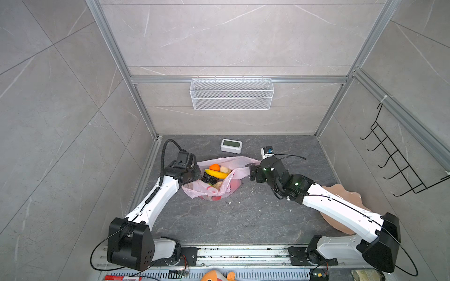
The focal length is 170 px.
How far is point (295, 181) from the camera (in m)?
0.54
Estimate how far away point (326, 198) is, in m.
0.48
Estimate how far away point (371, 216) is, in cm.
43.2
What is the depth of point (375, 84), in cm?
77.9
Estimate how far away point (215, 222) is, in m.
0.85
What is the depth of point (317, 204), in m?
0.49
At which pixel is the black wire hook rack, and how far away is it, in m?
(377, 134), 0.784 m
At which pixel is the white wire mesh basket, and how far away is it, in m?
(204, 97), 0.899 m
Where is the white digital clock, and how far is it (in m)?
(230, 146), 1.107 m
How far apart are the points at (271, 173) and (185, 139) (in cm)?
80.2
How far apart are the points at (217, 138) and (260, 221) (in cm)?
61.2
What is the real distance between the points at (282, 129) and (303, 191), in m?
0.81
